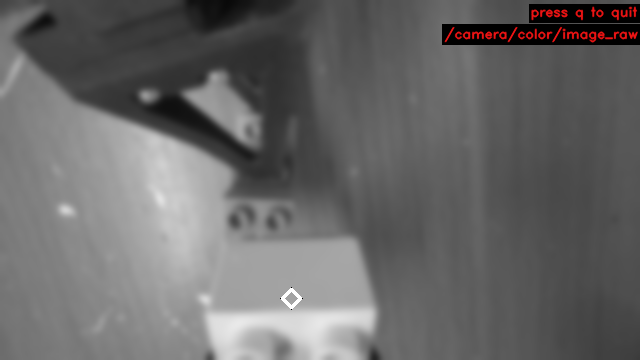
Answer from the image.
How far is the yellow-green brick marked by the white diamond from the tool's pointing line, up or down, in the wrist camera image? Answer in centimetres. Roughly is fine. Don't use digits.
Four centimetres up
